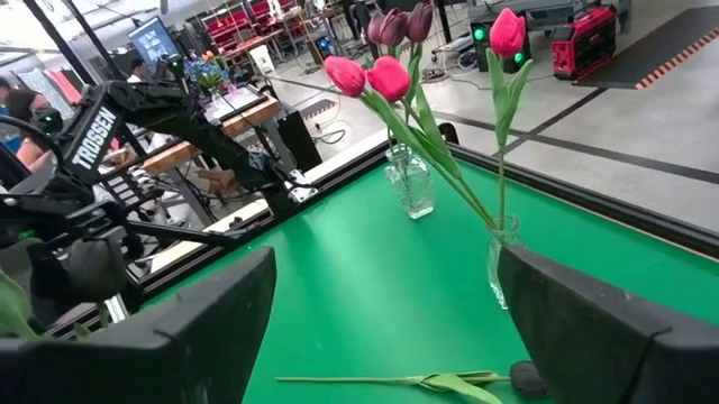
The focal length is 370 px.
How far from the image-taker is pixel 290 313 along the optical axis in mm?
597

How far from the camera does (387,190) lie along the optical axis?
80.2 centimetres

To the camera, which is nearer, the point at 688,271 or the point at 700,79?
the point at 688,271

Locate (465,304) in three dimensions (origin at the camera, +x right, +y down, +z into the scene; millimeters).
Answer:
(142, 137, 485)

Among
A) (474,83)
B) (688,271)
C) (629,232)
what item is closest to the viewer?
(688,271)

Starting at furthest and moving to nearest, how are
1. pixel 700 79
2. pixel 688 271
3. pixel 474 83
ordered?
pixel 474 83 → pixel 700 79 → pixel 688 271

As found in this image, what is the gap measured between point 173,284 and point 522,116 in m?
2.677

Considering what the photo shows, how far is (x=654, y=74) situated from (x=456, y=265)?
292.3 cm

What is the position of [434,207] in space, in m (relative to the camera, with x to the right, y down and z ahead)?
(0.142, 0.010, 0.687)

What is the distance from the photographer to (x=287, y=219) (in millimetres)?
857

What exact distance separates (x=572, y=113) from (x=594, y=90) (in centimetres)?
35.8

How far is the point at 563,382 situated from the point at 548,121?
2855 millimetres

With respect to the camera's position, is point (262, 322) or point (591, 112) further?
point (591, 112)

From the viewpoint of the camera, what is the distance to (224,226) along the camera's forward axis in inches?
35.81

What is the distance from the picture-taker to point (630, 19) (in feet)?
10.922

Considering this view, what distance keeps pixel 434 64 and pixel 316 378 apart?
4.426 meters

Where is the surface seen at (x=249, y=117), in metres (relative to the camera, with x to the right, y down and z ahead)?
(-0.581, -0.453, 1.961)

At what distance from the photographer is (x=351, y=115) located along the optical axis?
12.871 ft

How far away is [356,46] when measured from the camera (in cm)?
593.0

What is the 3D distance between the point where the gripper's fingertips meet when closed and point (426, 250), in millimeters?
505

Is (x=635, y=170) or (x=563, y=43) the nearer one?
(x=635, y=170)

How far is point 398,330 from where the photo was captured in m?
0.491

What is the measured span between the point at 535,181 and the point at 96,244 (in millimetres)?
611

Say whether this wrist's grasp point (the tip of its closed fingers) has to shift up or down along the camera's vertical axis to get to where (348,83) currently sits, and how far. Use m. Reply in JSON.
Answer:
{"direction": "up", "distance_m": 0.139}

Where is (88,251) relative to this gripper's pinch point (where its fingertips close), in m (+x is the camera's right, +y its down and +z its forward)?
(-0.232, 0.023, 0.189)

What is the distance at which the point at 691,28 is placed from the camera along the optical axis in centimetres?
286.6

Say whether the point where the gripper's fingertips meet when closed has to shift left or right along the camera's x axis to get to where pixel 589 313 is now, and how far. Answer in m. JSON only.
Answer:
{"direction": "right", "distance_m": 0.036}
